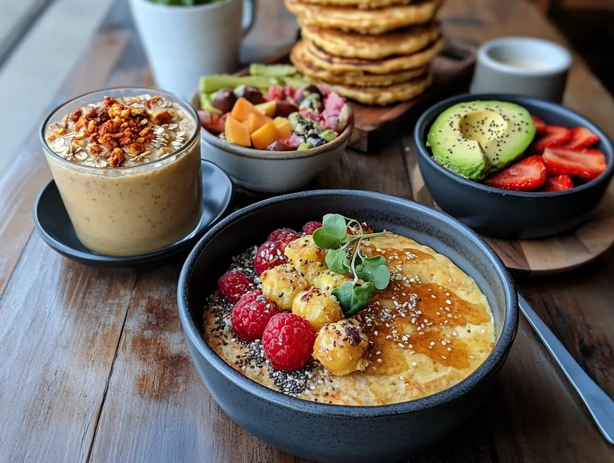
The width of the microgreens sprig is 3.6 centimetres.
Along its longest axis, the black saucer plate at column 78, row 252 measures 12.5 centimetres.
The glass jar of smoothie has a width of 10.5 centimetres.
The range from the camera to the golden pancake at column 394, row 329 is 48.9 centimetres.
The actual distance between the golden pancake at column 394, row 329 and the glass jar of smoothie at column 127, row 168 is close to 18.4 centimetres.
